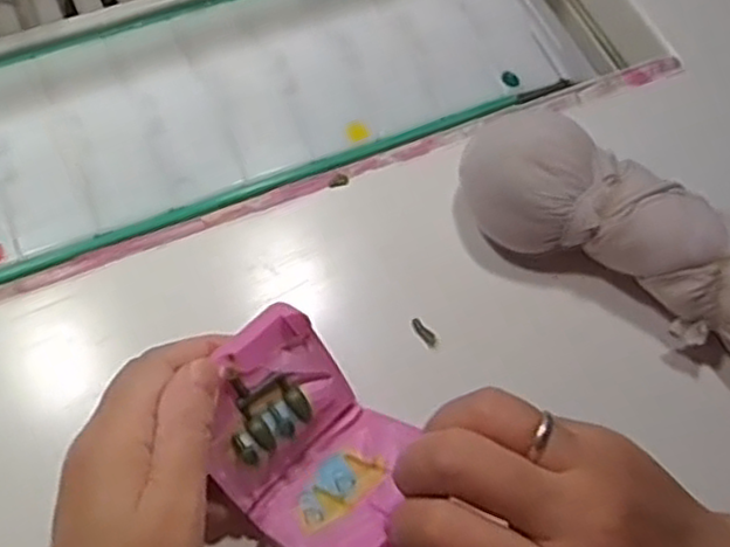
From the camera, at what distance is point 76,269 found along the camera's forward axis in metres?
0.373

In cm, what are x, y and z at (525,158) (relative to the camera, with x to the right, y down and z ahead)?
(7.2, -5.3, 36.8)

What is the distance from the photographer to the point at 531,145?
0.369 metres

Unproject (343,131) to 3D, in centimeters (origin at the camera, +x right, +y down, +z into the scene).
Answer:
(-1.2, -7.4, 41.3)

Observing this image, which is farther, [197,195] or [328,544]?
[197,195]

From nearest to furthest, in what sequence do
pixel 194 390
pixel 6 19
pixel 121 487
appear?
1. pixel 121 487
2. pixel 194 390
3. pixel 6 19

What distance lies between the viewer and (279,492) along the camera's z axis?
0.340 metres

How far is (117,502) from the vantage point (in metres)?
0.264

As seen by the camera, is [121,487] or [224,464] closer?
[121,487]

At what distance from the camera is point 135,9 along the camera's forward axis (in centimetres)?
43.0

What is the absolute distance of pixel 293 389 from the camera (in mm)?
327

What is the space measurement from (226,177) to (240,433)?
13.5 cm

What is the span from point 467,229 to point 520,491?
0.177 m

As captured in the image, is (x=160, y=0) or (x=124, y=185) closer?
(x=124, y=185)

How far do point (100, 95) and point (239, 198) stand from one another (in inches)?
3.64

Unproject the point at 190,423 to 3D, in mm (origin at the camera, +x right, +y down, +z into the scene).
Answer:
(-63, 53, 285)

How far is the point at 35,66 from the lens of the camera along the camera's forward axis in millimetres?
401

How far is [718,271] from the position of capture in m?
0.373

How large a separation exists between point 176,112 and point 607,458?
26.0 centimetres

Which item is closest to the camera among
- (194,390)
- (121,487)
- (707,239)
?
(121,487)

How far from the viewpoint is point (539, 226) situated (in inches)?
14.98

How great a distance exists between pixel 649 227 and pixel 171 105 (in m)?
0.238

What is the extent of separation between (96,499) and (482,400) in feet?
0.435
